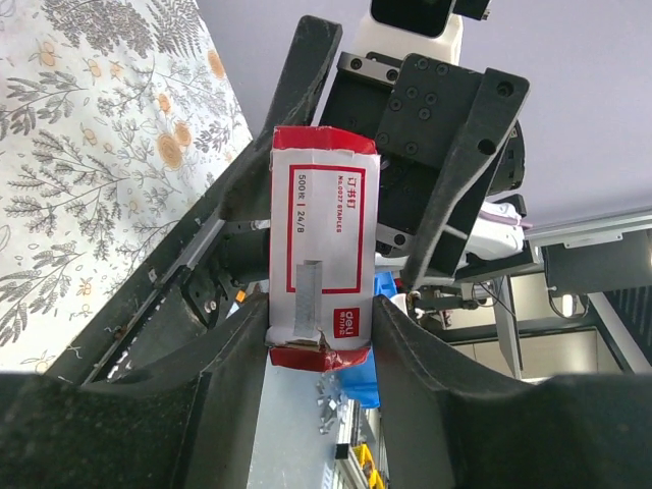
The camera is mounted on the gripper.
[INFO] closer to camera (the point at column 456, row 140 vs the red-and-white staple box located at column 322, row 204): red-and-white staple box located at column 322, row 204
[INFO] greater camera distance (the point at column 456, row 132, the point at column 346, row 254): point at column 456, row 132
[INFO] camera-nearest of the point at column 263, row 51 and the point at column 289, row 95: point at column 289, row 95
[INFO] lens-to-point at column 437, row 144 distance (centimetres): 19.6
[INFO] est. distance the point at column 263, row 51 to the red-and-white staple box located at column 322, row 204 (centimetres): 58.9
